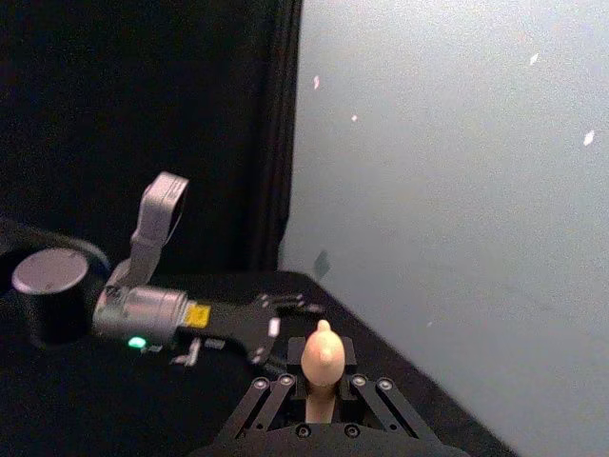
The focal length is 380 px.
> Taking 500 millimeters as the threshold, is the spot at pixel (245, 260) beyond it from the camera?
Yes.
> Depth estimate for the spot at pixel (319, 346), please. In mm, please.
136 millimeters.
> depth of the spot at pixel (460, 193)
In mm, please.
511 millimeters.
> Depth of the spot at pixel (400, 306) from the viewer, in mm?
618 millimeters.
